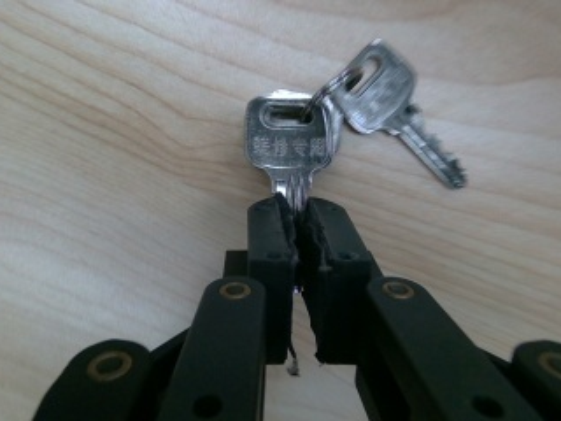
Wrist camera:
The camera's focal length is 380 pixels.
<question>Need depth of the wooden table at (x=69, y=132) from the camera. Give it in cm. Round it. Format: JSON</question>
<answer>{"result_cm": 11}</answer>
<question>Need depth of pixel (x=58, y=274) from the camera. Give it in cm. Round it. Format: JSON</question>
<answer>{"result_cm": 12}</answer>
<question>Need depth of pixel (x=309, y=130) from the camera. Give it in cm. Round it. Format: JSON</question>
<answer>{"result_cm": 9}</answer>
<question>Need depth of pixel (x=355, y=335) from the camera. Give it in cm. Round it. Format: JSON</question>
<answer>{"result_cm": 8}</answer>
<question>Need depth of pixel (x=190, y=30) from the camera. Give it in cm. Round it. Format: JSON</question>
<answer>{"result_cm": 11}</answer>
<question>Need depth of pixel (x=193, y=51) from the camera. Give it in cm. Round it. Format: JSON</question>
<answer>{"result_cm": 11}</answer>
